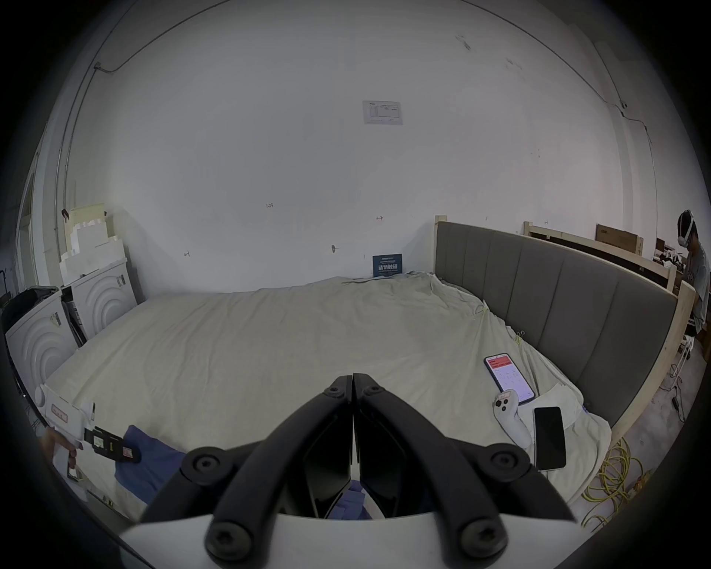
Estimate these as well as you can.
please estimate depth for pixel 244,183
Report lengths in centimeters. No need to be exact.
99 centimeters

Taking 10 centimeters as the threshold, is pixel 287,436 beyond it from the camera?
nope

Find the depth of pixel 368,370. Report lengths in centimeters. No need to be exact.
49 centimeters

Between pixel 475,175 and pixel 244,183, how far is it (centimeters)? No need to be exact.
140 centimeters

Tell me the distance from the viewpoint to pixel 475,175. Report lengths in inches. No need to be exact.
43 inches

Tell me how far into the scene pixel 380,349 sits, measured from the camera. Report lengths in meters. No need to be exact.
0.56 meters

